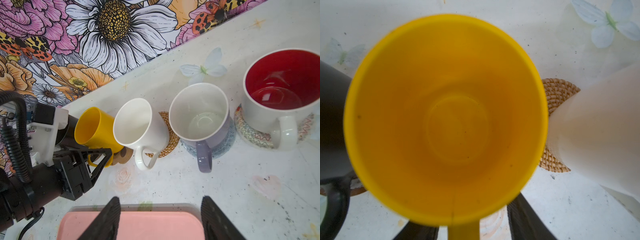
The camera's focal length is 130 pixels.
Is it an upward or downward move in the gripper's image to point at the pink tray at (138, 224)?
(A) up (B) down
B

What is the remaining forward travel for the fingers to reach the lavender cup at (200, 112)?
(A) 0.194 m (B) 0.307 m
A

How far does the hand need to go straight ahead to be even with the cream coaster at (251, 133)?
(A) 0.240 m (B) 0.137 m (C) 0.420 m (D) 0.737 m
B

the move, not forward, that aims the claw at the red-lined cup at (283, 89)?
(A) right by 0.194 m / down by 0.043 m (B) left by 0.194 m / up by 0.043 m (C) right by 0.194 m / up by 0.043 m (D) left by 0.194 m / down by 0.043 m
C

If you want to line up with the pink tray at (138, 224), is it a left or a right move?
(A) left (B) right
A

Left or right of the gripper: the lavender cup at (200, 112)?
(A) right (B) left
A

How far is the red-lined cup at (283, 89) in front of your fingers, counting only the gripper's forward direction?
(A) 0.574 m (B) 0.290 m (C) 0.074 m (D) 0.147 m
D

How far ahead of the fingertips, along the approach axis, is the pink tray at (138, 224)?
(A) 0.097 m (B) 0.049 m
A

